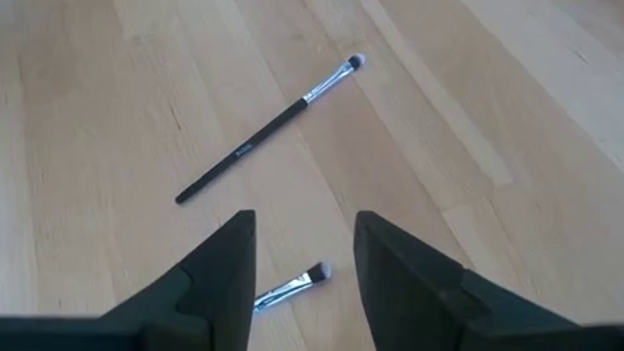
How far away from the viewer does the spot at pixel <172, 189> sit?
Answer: 11 inches
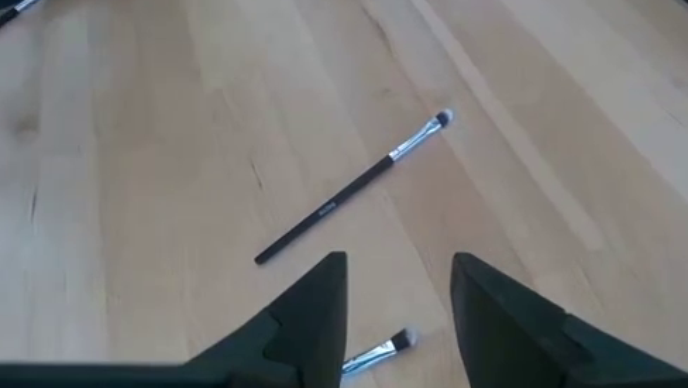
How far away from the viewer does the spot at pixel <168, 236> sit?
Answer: 12 inches
